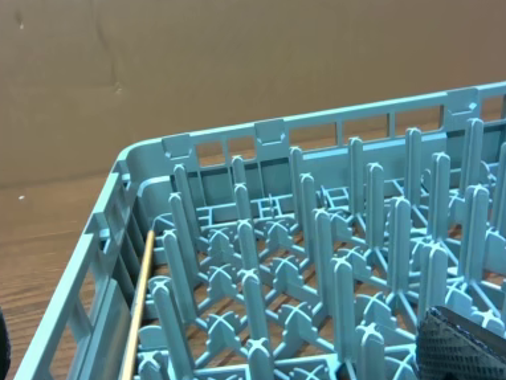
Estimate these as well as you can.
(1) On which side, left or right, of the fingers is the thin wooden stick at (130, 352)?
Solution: Left, judging by the image.
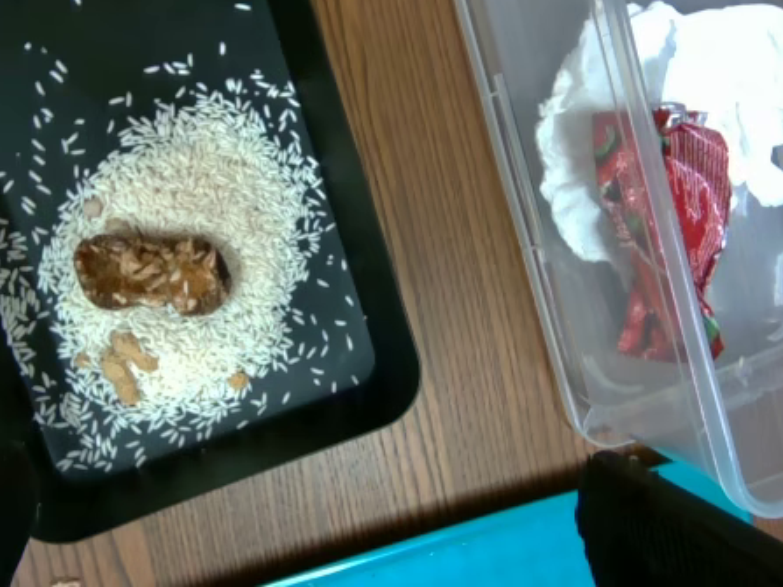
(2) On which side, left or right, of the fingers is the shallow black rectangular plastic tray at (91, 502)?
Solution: Left, judging by the image.
